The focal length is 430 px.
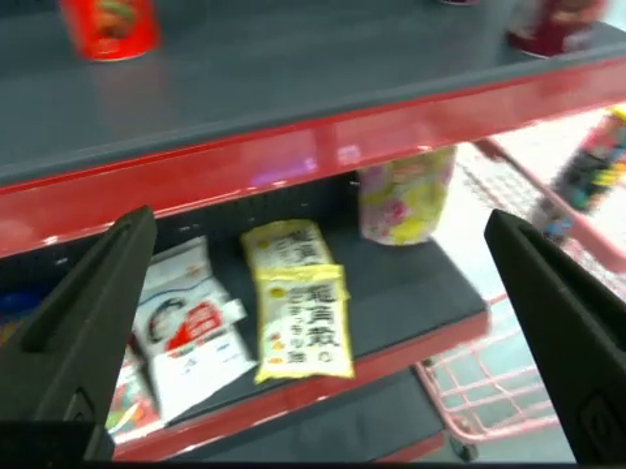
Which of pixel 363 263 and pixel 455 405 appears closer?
pixel 363 263

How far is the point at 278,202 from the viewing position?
756 millimetres

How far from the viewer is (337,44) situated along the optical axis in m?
0.38

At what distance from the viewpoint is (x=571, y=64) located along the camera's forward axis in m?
0.36

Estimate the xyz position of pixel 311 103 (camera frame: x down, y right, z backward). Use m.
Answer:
(-0.091, -0.001, -0.301)

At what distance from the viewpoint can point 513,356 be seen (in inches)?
47.40

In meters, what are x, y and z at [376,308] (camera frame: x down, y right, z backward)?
(0.117, 0.099, -0.680)

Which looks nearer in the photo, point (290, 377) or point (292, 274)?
point (290, 377)

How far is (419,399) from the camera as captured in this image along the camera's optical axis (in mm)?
978

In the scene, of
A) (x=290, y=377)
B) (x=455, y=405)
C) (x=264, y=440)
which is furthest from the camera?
(x=455, y=405)

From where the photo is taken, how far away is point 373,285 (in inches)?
28.01

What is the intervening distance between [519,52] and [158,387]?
553 millimetres

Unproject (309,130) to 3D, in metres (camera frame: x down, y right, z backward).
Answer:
(-0.071, -0.002, -0.295)

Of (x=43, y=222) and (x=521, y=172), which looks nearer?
(x=43, y=222)

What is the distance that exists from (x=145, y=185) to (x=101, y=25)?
168mm

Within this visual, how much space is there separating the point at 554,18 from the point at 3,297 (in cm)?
76.7

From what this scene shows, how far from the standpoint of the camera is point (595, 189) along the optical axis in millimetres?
579

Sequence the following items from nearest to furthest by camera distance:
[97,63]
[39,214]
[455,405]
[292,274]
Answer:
[39,214]
[97,63]
[292,274]
[455,405]

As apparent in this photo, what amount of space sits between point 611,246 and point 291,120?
1.363ft

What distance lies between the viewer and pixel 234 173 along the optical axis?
285 mm

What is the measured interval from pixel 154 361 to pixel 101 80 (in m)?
0.38

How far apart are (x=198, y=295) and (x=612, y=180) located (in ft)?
1.90

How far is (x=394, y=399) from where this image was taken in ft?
3.20
